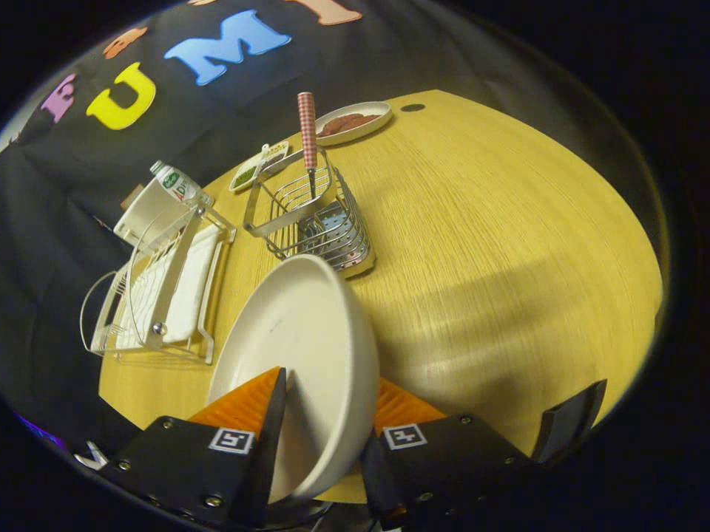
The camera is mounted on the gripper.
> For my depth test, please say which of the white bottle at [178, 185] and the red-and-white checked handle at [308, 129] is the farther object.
The white bottle.
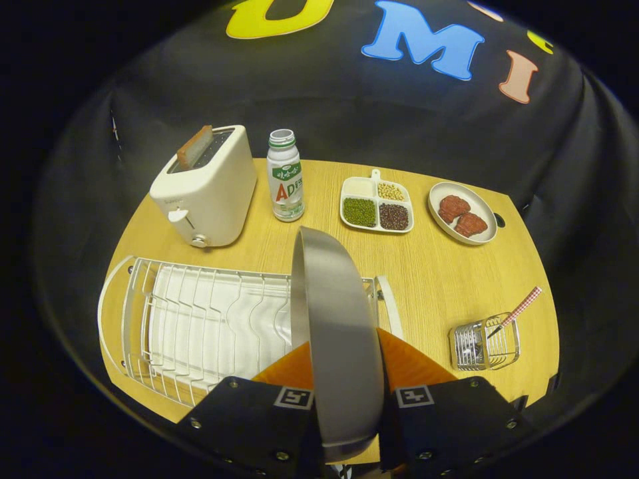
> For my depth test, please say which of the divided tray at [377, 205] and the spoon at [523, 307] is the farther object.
The divided tray.
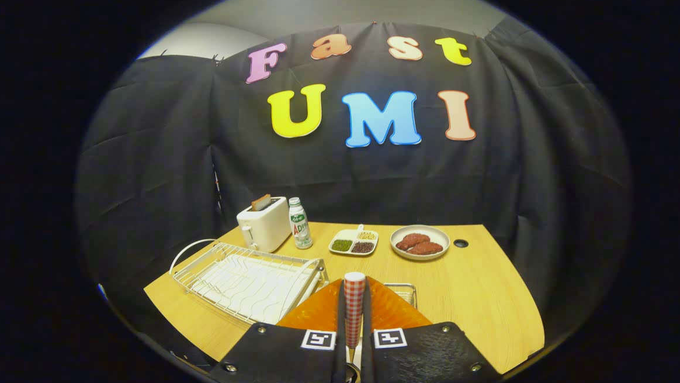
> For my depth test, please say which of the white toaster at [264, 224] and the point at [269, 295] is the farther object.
The white toaster at [264, 224].
